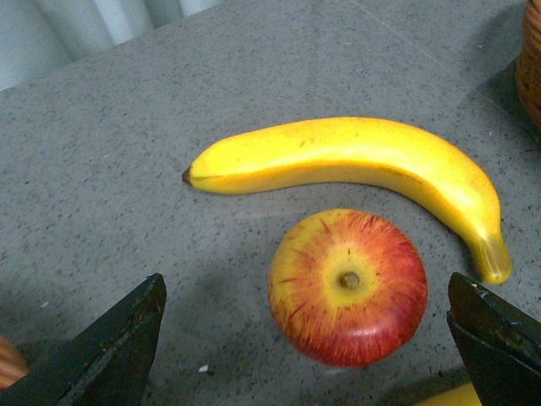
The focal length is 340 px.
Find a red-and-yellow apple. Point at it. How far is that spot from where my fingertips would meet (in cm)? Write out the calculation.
Where the fingertips would meet: pixel (299, 279), depth ≈ 10.2 cm
Red-and-yellow apple: pixel (348, 289), depth ≈ 13.5 cm
Ahead = object depth - fingertip depth = 13.5 - 10.2 = 3.3 cm
Right of the fingertips ≈ 2.2 cm
Down from the fingertips ≈ 1.1 cm
Total distance = √(ahead² + right² + down²) = √(3.3² + 2.2² + 1.1²) = 4.1 cm
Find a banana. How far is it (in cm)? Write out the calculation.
Position in the image: (387, 154)
Edges: (237, 135), (500, 220)
Span in the image = √((500 - 237)² + (220 - 135)²) = 276 px
True span ≈ 15.8 cm
Depth = focal length · true span / span in the image = 340 · 15.8 / 276 = 19.5 cm
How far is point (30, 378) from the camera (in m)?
0.062
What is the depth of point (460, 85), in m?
0.269
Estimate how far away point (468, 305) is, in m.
0.087
